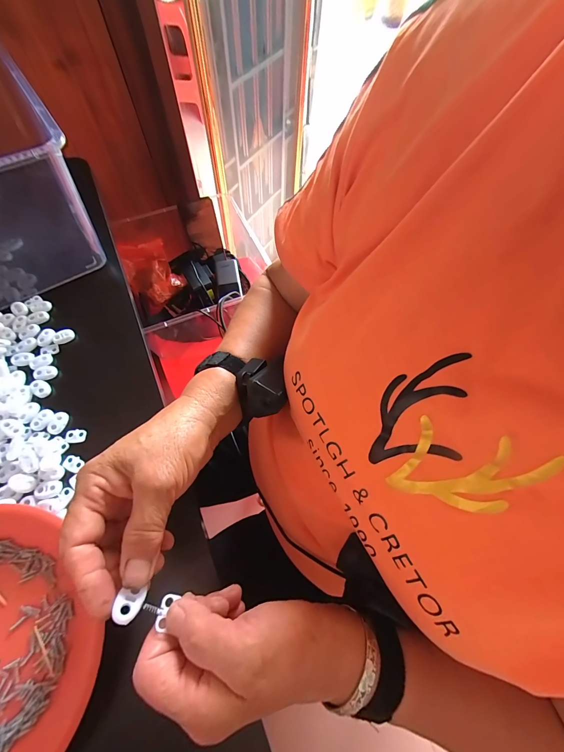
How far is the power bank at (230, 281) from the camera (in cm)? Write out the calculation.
Opposite edges: (224, 259), (230, 294)
Real size ≈ 8.5 cm
Size in the image = √((230 − 224)² + (294 − 259)²) = 36 px
Focal length ≈ 300 px
Distance from the camera = focal length × real size / size in the image = 300 × 8.5 / 36 = 70.8 cm
